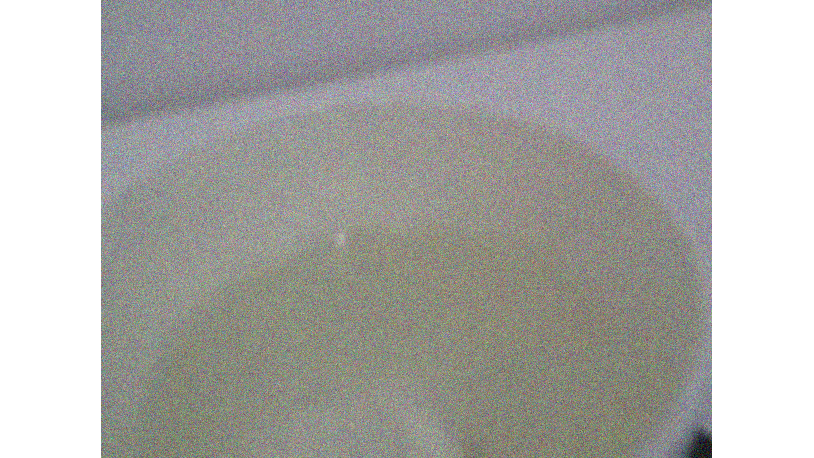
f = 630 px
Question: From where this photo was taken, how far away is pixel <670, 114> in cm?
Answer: The depth is 27.5 cm.

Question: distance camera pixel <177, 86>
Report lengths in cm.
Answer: Roughly 28.4 cm.

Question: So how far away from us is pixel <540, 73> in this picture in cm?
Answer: Approximately 31.2 cm.

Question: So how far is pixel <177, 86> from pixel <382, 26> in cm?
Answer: It comes to 10.2 cm.

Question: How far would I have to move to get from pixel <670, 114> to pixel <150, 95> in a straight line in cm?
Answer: roughly 22.9 cm

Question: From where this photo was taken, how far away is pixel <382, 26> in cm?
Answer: It's 30.8 cm away.

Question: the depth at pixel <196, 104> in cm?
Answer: Looks like 29.4 cm.

